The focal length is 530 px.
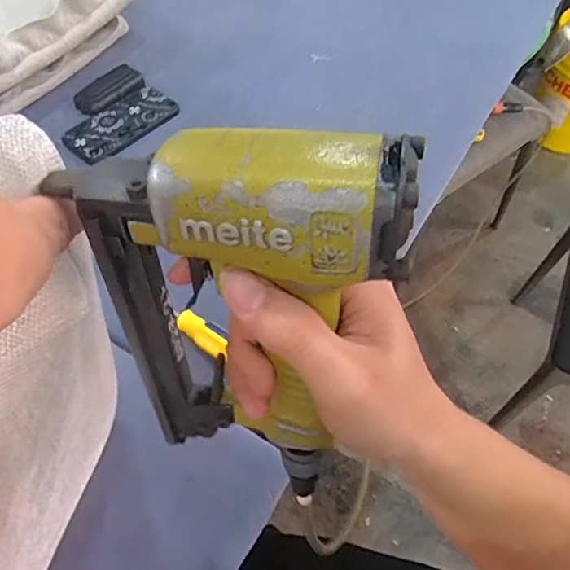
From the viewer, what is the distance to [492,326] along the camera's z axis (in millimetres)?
1542

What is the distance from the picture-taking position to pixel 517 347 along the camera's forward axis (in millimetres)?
1498

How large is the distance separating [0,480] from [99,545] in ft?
0.871

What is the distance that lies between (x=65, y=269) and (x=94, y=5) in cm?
74.8

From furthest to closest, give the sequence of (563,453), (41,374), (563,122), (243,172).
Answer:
(563,122), (563,453), (41,374), (243,172)

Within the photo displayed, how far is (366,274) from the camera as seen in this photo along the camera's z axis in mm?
185

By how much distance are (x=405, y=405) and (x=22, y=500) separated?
0.645 ft

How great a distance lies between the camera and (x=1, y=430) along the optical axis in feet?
0.696

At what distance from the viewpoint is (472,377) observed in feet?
4.725

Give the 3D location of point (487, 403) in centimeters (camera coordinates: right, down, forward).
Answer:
(53.4, 31.3, 140.2)

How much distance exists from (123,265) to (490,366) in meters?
1.411

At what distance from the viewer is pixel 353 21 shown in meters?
0.999

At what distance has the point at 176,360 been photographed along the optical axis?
27.6 cm

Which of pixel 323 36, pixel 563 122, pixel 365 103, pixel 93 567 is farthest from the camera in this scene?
pixel 563 122

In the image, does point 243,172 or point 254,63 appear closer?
point 243,172

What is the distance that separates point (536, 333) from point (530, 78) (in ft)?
3.507

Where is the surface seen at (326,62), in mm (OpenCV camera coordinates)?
(69, -374, 892)

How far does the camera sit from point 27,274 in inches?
6.18

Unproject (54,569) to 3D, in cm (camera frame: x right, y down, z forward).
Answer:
(-18.8, 23.2, 43.3)

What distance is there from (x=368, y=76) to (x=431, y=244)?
93.5 cm

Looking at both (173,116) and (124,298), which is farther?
(173,116)

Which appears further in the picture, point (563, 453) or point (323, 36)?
point (563, 453)

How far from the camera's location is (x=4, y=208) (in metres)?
0.158
